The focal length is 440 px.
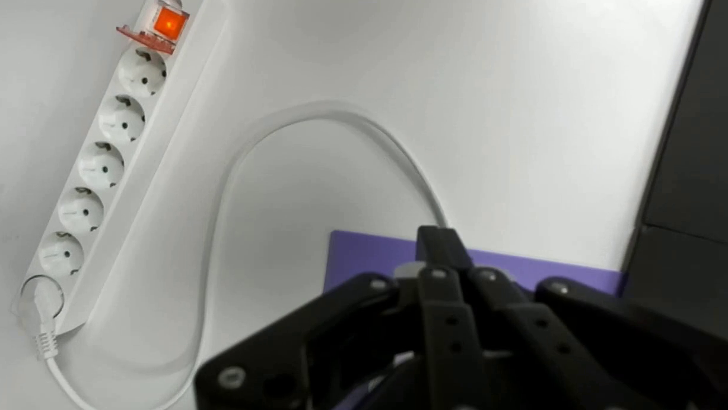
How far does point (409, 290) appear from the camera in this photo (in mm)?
130

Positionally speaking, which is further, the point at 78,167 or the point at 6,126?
the point at 6,126

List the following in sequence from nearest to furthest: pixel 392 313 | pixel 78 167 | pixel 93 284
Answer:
pixel 392 313 < pixel 78 167 < pixel 93 284

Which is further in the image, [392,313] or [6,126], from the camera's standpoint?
[6,126]

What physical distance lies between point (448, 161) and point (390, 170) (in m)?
0.051

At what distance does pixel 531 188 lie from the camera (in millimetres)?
379

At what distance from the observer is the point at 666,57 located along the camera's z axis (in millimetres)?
367

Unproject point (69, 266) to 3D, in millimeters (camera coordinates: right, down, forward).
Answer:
(-255, 53, 374)

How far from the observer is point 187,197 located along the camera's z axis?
39.8cm

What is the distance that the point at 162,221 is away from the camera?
401 millimetres

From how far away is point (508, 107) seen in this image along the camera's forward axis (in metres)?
0.377

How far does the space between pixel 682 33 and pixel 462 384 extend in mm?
418

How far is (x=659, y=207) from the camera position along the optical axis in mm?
370

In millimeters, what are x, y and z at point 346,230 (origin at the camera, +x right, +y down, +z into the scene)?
(-16, 23, 391)

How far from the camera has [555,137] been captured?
1.233 ft

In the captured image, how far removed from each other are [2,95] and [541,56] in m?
0.487

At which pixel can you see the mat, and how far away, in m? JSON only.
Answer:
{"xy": [365, 255], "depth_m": 0.391}

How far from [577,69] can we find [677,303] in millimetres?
216

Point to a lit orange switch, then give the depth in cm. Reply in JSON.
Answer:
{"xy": [169, 24], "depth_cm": 35.3}
